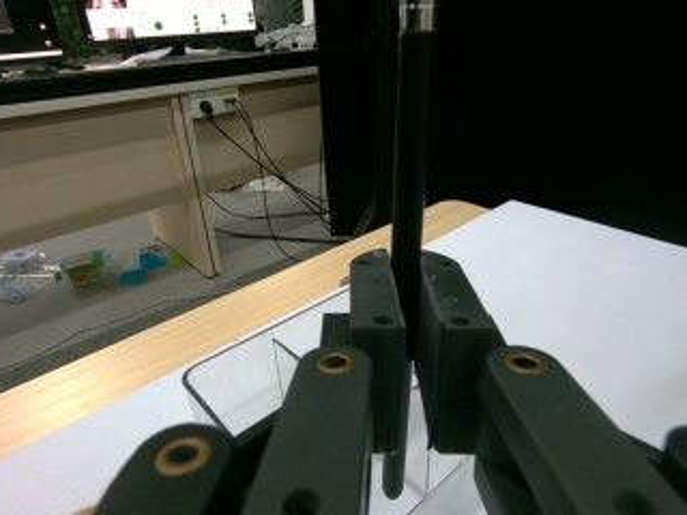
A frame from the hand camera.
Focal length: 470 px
From the lens, pixel (x=443, y=432) is about 0.081 m away.
By my estimate, pixel (x=677, y=398) is 0.285 m from the camera.
The distance between the lens and pixel (x=610, y=204) is 0.887 m.
